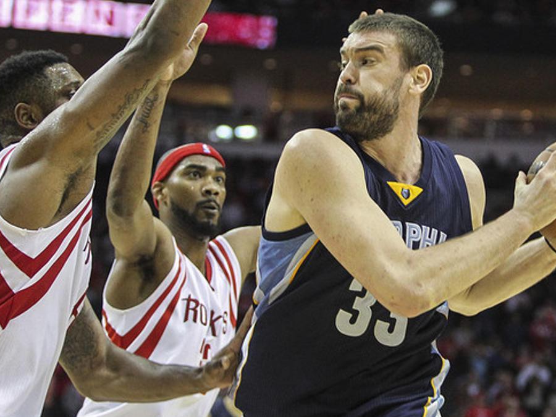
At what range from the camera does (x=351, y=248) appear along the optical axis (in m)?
5.75

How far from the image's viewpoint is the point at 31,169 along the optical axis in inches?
219

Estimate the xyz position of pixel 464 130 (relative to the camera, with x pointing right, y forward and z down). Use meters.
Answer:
(4.34, 44.12, -1.82)

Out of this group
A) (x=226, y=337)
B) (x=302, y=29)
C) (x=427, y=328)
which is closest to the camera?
(x=427, y=328)

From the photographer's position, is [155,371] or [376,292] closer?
[376,292]

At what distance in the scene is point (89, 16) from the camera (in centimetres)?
4082

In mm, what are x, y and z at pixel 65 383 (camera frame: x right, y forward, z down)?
(-2862, 25482, 2359)

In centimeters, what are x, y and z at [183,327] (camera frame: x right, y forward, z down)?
(-46, 922, 58)

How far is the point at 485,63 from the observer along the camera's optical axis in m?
46.6

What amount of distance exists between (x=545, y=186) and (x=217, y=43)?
3773 centimetres

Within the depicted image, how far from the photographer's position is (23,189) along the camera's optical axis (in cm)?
554

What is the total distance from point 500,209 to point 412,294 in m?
34.1

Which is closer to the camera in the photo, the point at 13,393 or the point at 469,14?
the point at 13,393

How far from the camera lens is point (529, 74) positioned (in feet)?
160

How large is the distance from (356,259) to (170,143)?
34.0 meters

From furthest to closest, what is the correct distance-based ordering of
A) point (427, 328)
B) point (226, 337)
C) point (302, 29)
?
1. point (302, 29)
2. point (226, 337)
3. point (427, 328)

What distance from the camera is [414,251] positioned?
573 cm

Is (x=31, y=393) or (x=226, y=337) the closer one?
(x=31, y=393)

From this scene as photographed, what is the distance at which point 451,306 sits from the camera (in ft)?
24.9

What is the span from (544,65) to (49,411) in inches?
968

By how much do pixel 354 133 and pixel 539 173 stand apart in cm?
77

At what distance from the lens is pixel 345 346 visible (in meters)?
6.26

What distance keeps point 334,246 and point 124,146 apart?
2.21 m
